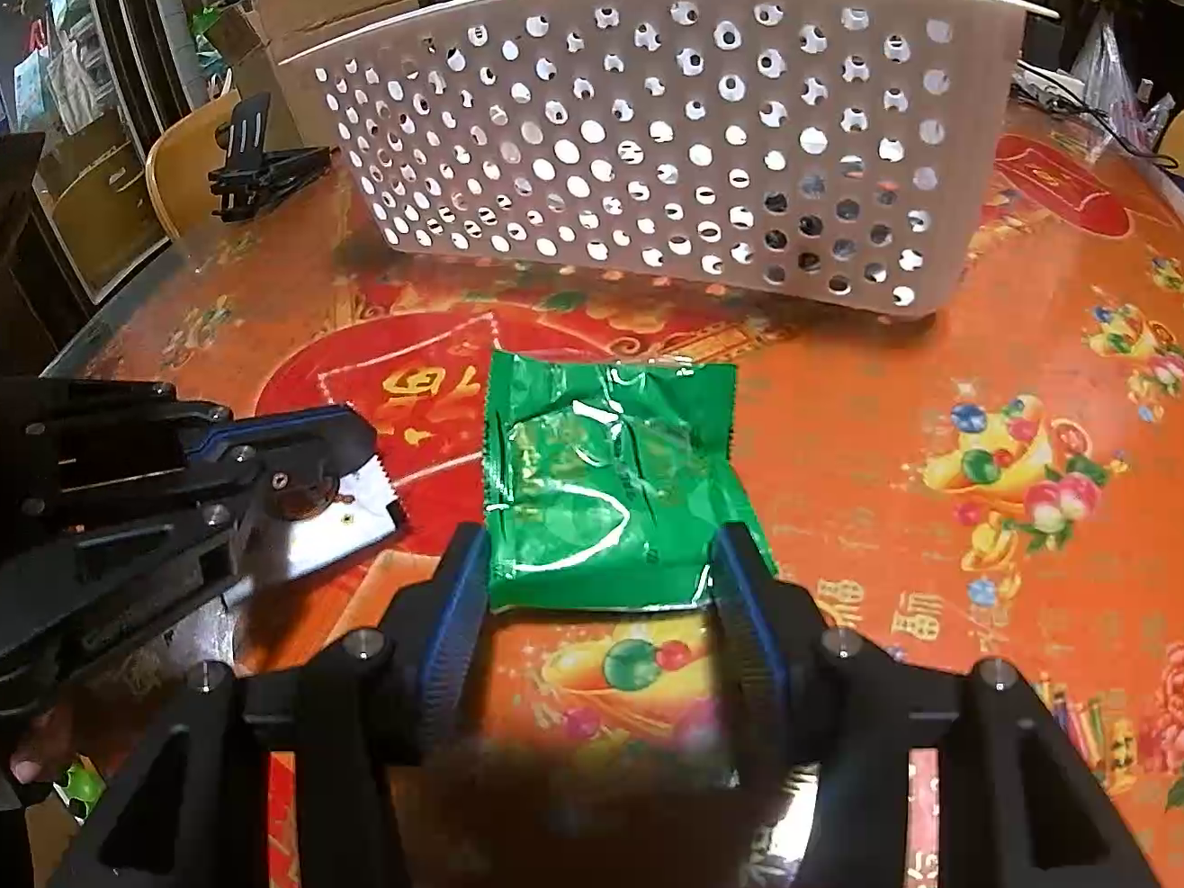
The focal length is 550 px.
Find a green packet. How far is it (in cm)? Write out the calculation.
Position in the image: (608, 478)
Edge pixels: (484, 480), (739, 480)
Apparent span = 739 - 484 = 255 px
Actual span: about 6.6 cm
Distance = focal length * actual span / apparent span = 550 * 6.6 / 255 = 14.2 cm
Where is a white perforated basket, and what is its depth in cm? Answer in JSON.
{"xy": [778, 128], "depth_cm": 14.0}
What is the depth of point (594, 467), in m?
0.134
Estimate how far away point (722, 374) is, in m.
0.145
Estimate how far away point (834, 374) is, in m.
0.175
